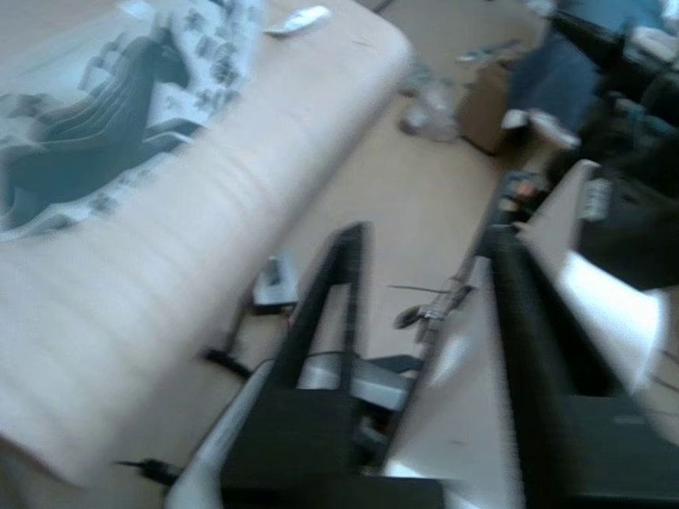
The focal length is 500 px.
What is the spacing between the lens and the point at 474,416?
0.320 meters

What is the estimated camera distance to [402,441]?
39.4 cm

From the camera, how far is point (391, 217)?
146.1 cm

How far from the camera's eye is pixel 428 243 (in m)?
1.457

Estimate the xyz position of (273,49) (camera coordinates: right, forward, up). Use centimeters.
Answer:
(-5.1, 39.8, 16.0)

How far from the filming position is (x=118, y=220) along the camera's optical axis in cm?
26.3

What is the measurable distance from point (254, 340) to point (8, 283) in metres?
0.876

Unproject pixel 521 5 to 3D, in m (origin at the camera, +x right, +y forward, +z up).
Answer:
(0.958, 2.553, 1.313)

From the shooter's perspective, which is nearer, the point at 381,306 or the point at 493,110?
the point at 381,306

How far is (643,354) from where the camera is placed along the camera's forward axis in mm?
231

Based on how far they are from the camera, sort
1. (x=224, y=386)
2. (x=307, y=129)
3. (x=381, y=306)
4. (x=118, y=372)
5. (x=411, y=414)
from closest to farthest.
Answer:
(x=118, y=372) → (x=307, y=129) → (x=411, y=414) → (x=224, y=386) → (x=381, y=306)

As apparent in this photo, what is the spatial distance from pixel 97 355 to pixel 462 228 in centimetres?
142.1

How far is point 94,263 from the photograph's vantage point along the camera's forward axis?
0.245 meters

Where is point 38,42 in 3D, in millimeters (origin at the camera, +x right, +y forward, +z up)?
(-180, 317, 127)

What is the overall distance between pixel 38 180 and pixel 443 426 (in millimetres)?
279

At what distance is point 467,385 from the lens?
12.24 inches

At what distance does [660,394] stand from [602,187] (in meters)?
1.496

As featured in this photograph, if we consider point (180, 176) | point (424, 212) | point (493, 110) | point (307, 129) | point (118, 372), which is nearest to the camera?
point (118, 372)

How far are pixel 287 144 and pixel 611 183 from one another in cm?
20.5

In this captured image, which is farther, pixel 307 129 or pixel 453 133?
pixel 453 133

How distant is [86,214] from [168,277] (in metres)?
0.051

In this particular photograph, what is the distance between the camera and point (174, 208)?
0.917 feet

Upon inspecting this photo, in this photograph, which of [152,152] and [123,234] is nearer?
[123,234]
